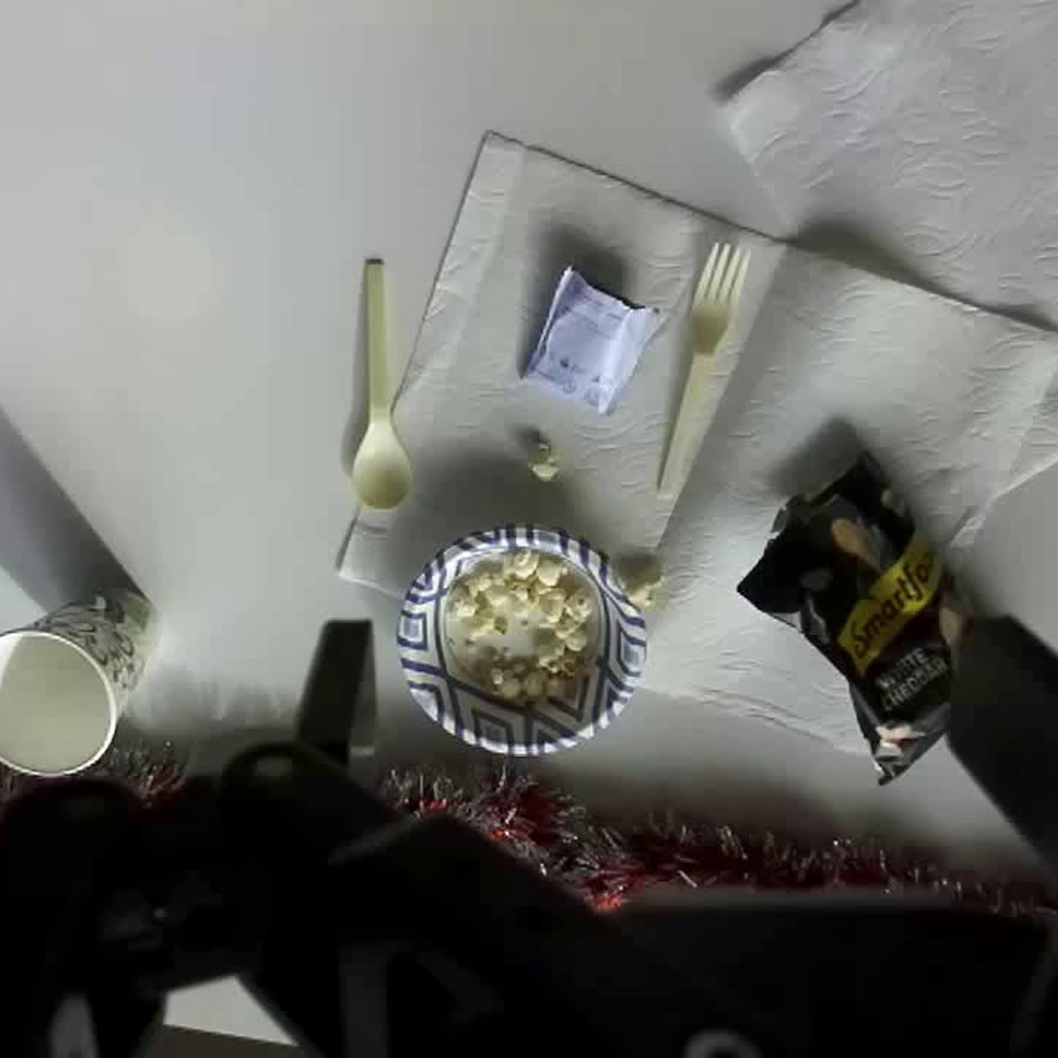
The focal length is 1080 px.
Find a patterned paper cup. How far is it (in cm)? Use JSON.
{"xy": [105, 645], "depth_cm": 62.1}
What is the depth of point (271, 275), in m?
0.633
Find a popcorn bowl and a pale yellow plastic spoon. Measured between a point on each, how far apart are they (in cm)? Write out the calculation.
Popcorn bowl: pixel (428, 667), depth ≈ 66.5 cm
Pale yellow plastic spoon: pixel (381, 459), depth ≈ 65.7 cm
Gap across the image ≈ 13.1 cm
Depth gap = 66.5 - 65.7 = 0.8 cm
Total distance = √(gap across the image² + depth gap²) = √(13.1² + 0.8²) = 13.1 cm
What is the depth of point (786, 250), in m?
0.603
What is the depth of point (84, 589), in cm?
70.7
